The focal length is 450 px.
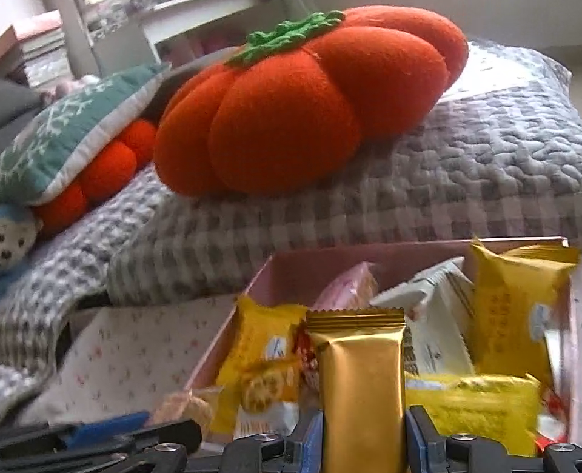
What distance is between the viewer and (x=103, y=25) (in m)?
1.47

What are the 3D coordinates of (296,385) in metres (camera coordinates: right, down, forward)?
(0.002, 0.088, 0.260)

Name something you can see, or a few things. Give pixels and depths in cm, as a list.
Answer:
- orange pumpkin cushion (304, 103): 37.5 cm
- gold foil bar (362, 387): 12.7 cm

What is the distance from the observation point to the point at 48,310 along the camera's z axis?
1.692ft

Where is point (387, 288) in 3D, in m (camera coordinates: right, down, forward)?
(0.080, 0.043, 0.370)

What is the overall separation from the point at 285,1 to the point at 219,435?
79.20 inches

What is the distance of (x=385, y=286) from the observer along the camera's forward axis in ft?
1.22

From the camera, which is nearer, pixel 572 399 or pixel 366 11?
pixel 572 399

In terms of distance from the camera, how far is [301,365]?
267 millimetres

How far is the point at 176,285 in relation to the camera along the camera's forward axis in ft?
1.62

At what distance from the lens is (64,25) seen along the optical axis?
1.34 metres

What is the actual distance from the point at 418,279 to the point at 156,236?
32.8 centimetres

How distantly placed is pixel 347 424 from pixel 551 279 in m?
0.18

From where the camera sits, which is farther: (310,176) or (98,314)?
(98,314)

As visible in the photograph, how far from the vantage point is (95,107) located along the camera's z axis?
0.73 m

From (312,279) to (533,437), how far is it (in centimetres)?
25.3

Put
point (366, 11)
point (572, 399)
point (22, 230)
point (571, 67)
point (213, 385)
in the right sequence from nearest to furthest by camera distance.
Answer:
point (572, 399), point (213, 385), point (366, 11), point (22, 230), point (571, 67)

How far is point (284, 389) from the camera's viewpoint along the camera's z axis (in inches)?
10.28
